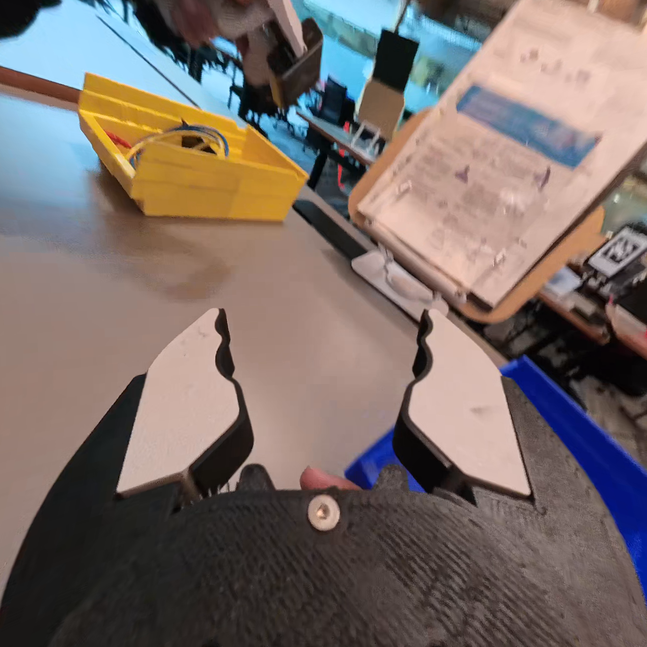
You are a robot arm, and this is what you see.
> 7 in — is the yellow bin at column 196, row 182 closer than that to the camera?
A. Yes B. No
B
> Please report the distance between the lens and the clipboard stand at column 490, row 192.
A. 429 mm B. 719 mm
A
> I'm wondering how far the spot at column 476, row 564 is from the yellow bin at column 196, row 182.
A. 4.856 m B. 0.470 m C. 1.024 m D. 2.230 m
B
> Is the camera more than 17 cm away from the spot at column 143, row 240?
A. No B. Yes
B
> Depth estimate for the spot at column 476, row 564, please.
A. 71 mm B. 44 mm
B
